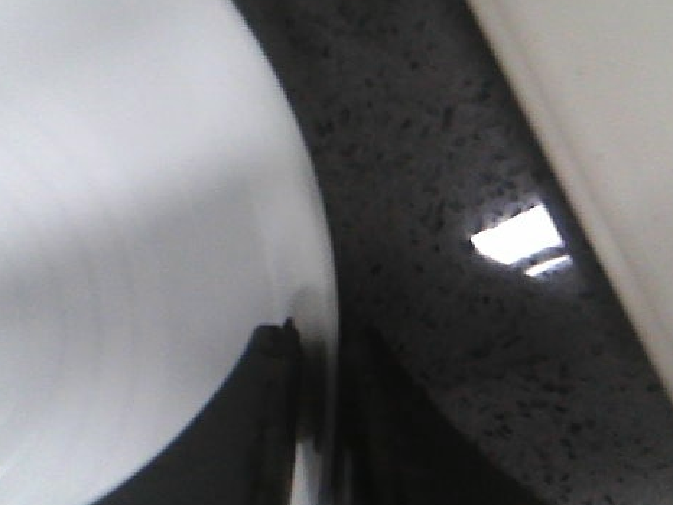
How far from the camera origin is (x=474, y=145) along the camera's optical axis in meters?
0.118

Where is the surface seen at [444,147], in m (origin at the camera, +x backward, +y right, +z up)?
(-0.118, 0.018, 0.018)

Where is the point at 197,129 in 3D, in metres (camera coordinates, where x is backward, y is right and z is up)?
(-0.122, -0.024, 0.022)

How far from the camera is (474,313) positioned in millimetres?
122

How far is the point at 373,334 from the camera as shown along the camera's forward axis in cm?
12.0

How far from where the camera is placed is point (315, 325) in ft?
0.412

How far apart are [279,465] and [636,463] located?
0.240 ft

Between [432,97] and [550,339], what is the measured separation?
4.5 centimetres

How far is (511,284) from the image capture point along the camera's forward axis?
0.121m

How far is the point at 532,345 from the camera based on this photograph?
12.2 centimetres

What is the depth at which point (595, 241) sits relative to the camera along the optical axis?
4.64 inches

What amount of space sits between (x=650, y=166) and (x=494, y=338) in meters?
0.037

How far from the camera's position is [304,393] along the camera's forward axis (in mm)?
125

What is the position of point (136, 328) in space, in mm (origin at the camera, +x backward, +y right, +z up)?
(-130, -37, -14)

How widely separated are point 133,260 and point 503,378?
2.69 inches

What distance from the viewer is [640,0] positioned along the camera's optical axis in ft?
0.360

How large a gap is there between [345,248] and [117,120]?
46 mm

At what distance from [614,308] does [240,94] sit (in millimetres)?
72
